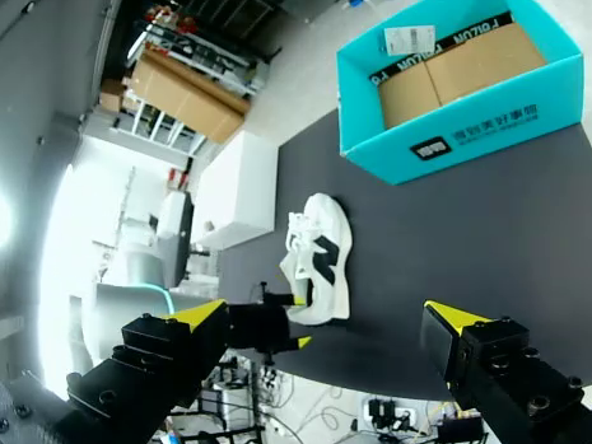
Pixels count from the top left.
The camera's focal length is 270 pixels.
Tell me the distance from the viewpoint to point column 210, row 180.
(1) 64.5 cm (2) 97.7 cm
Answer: 2
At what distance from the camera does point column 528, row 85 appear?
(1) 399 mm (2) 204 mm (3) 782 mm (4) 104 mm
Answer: 2
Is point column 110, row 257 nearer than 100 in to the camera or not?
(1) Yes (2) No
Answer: 1
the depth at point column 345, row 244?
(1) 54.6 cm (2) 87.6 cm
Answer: 1
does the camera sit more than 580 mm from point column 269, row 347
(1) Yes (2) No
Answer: 2
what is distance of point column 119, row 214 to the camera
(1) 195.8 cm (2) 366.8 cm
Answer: 2
